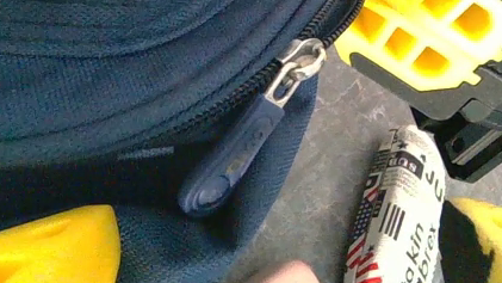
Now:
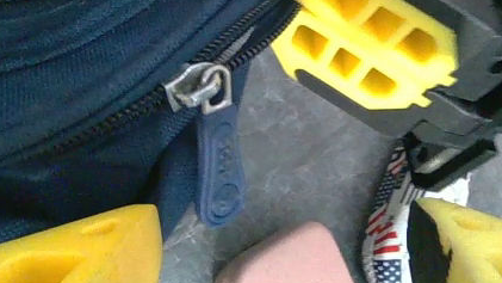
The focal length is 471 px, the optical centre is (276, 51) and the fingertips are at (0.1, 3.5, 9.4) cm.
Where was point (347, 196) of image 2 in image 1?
[325, 228]
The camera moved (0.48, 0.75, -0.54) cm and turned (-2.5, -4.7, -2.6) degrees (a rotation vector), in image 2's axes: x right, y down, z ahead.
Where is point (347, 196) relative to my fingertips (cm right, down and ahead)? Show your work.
Match in image 1: (325, 228)
Lens distortion: small
Without the rotation = (325, 228) rotated by (2.5, 4.7, 2.6) degrees = (356, 210)
Disparity in y = 210 - 196 = 14 px
Pixels from centre = 210 - 51 = 159 px
Depth = (focal length * move down - pixels from centre * move ahead) / disparity = (471 * 0.75 - 159 * (-0.54)) / 14 = (353.25 - (-85.86)) / 14 = 439.11 / 14 = 31.4 cm
Right of the camera = (x - centre x) * depth / focal length = (347 - 276) * 31.4 / 471 = 4.7 cm
Down from the camera = (y - centre y) * depth / focal length = (196 - 51) * 31.4 / 471 = 9.7 cm
From the fingertips = (right, down, depth) - fingertips = (4.7, 9.7, 31.4) - (0.1, 3.5, 9.4) = (4.6, 6.2, 22.0) cm
Would the fingertips close on that exact spot? no
